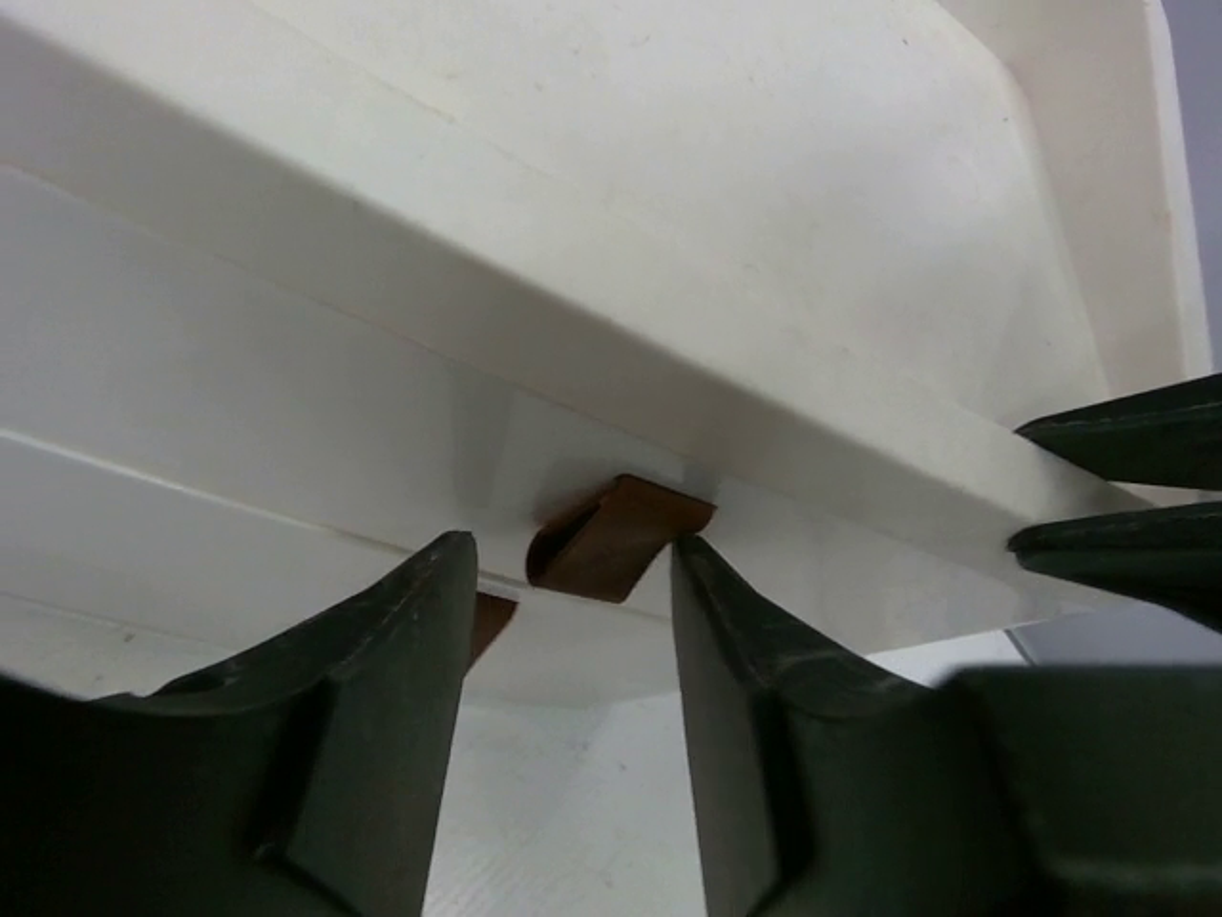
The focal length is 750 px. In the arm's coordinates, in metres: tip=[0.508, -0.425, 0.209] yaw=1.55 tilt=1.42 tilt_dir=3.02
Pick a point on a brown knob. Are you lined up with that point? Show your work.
Brown knob: at (617, 537)
Spot straight below the gripper: (569, 550)
Error right in the image ~ 0.000 m
Error up in the image ~ -0.003 m
Image right, in the arm's axes = (cos(yaw), sin(yaw)) = (cos(1.55), sin(1.55)) = (0.021, 1.000)
Image up, in the arm's axes = (-sin(yaw), cos(yaw)) = (-1.000, 0.021)
Move = error right * image right + error up * image up = 0.000 * (0.021, 1.000) + (-0.003) * (-1.000, 0.021) = (0.003, 0.000) m
Goal = tip + move = (0.508, -0.425) + (0.003, 0.000) = (0.511, -0.425) m
Length of the move = sqrt(0.003**2 + 0.000**2) = 0.003 m
Lined up (within 0.02 m)? 0.003 < 0.02, so yes
